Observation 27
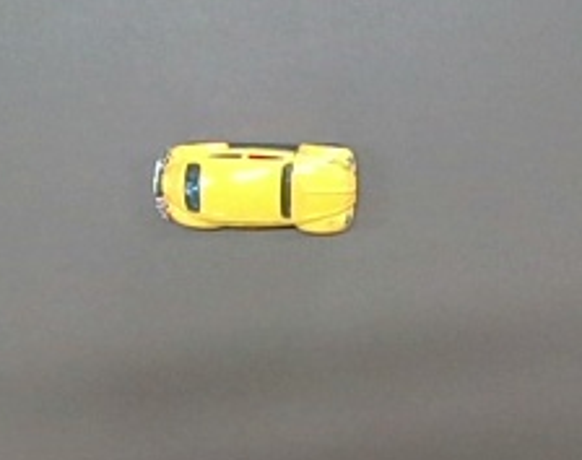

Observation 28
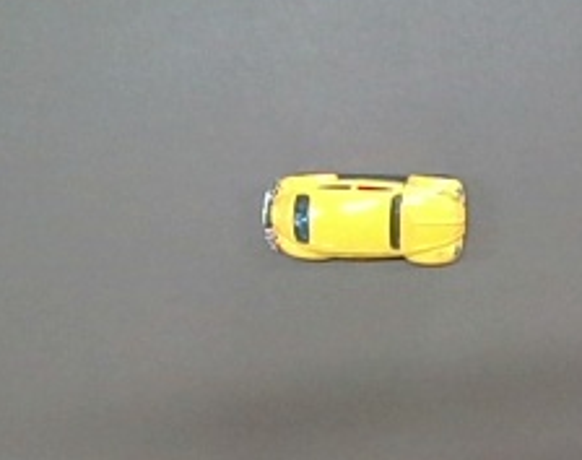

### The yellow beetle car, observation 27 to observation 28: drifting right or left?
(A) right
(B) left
A

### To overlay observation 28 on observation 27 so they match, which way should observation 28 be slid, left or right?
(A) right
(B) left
B

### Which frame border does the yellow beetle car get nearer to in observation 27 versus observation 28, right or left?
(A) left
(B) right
A

